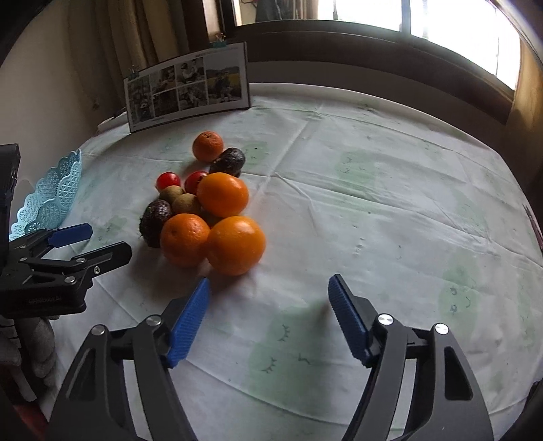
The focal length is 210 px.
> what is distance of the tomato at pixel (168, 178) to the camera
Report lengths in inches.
8
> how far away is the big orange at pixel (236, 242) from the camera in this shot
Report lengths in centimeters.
12
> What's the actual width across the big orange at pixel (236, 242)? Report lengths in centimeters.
4
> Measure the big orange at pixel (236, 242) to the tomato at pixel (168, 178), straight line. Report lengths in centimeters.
12
